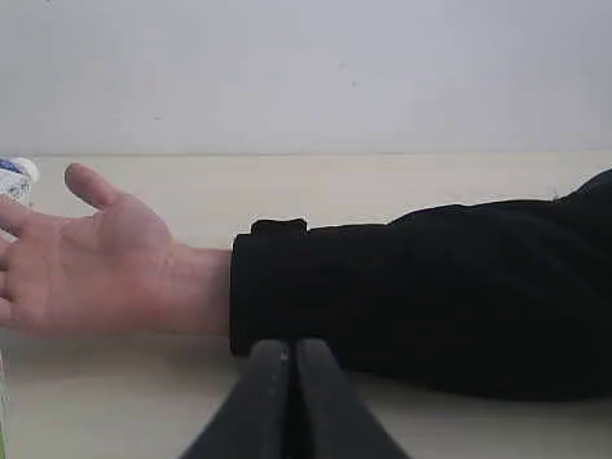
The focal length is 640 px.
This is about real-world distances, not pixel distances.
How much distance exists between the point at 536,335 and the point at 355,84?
40.9 cm

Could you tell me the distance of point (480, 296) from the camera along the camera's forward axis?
320mm

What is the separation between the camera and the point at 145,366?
1.352 ft

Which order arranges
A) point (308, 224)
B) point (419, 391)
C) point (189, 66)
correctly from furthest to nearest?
point (189, 66) > point (308, 224) > point (419, 391)

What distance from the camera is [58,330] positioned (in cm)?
35.3

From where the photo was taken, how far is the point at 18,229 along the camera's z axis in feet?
1.19

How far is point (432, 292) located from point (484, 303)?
25 mm

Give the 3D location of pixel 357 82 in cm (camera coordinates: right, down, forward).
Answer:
(5.4, -15.6, 66.9)

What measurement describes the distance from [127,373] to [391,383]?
167 millimetres

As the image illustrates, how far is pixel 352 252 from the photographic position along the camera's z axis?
0.34 meters

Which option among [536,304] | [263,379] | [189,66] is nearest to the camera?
[263,379]

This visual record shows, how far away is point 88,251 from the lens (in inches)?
14.03

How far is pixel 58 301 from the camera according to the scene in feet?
1.15

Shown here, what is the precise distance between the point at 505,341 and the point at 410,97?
408mm

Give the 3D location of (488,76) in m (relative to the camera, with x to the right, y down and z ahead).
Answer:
(0.192, -0.161, 0.676)

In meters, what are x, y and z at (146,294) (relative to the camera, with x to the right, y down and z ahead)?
(-0.087, 0.035, 0.347)

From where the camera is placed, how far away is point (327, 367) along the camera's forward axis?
10.5cm

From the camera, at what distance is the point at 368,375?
0.41m

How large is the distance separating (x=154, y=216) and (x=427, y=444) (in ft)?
0.66

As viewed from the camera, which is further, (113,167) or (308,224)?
(113,167)

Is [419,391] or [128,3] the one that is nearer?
[419,391]

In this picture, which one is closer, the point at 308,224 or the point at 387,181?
the point at 308,224

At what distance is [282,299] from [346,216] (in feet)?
0.87
